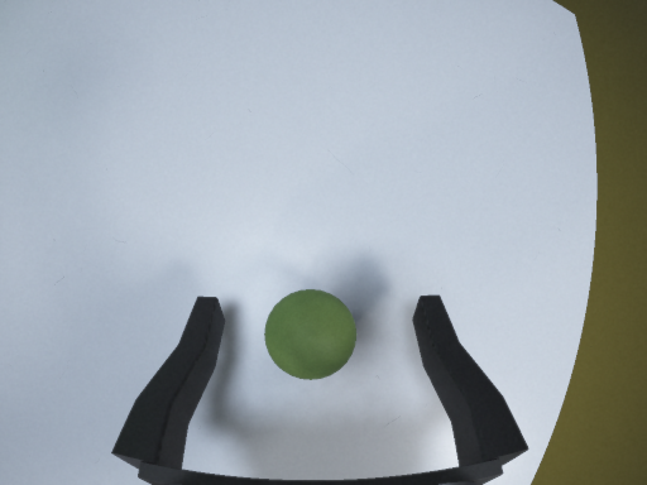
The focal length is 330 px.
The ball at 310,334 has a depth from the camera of 0.122 m.
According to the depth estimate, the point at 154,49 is 0.192 m from the camera.
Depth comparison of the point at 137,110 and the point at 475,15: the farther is the point at 475,15.
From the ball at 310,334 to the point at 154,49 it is 0.220 m.
